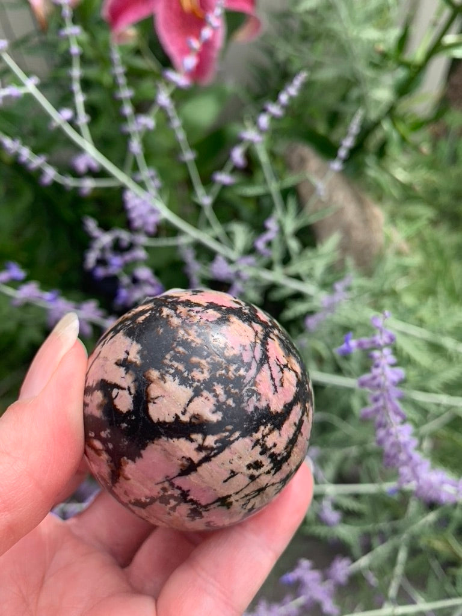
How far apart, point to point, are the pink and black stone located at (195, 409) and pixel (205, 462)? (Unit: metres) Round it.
0.01 m.
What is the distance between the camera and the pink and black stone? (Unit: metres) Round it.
0.17 m.
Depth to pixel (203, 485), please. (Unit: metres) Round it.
0.17 m.
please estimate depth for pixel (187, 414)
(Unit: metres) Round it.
0.17 m.
